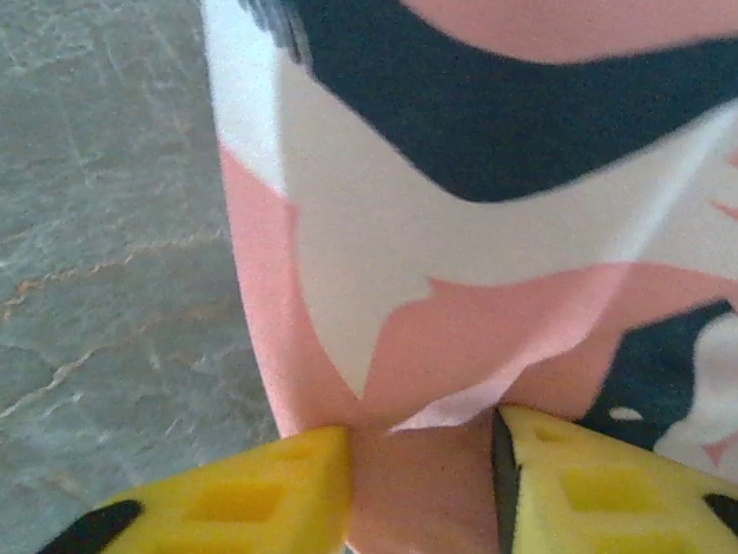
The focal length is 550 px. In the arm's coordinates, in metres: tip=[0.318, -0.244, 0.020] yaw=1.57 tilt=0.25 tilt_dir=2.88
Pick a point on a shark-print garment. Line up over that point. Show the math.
Shark-print garment: at (541, 144)
Where the gripper would land: (420, 437)
Error right in the image ≈ 0.018 m
Error up in the image ≈ 0.049 m
Image right, in the arm's axes = (cos(yaw), sin(yaw)) = (cos(1.57), sin(1.57)) = (0.001, 1.000)
Image up, in the arm's axes = (-sin(yaw), cos(yaw)) = (-1.000, 0.001)
Move = error right × image right + error up × image up = 0.018 × (0.001, 1.000) + 0.049 × (-1.000, 0.001) = (-0.049, 0.018) m
Target = tip + move = (0.318, -0.244) + (-0.049, 0.018) = (0.269, -0.226) m
Distance to move = √((-0.049)² + 0.018²) = 0.052 m
Lined up before the move (within 0.02 m)? 0.052 ≥ 0.02, so no
